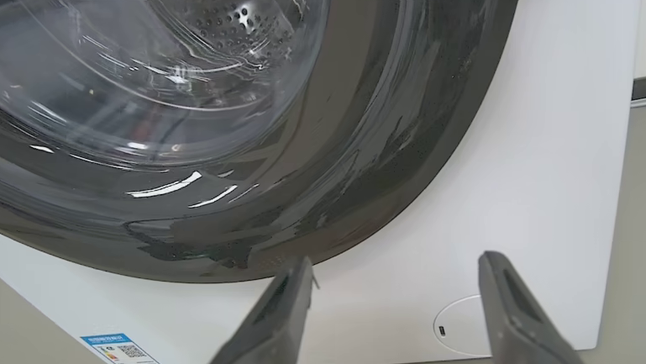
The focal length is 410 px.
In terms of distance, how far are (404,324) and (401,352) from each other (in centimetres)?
4.7

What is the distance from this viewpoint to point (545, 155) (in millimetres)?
280

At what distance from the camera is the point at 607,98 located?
0.249 meters

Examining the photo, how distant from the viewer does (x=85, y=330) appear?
1.469 feet

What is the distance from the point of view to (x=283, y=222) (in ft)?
1.062

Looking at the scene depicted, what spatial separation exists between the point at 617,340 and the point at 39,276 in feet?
1.949

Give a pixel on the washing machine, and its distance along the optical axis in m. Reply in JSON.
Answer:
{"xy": [540, 145], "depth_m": 0.277}

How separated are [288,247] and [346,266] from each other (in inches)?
2.54

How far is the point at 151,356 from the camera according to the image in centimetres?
46.3

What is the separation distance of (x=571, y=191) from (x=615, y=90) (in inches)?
3.15

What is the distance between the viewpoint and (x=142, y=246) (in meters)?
0.351

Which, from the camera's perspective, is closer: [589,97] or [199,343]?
[589,97]

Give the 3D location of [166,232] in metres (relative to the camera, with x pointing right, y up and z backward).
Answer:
(-0.121, -0.041, -0.344)

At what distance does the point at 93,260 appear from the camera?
360 millimetres

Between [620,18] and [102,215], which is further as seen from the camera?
[102,215]

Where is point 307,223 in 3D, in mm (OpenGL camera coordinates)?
(-12, -32, -323)

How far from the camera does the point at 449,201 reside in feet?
1.044

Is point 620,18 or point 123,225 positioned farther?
point 123,225
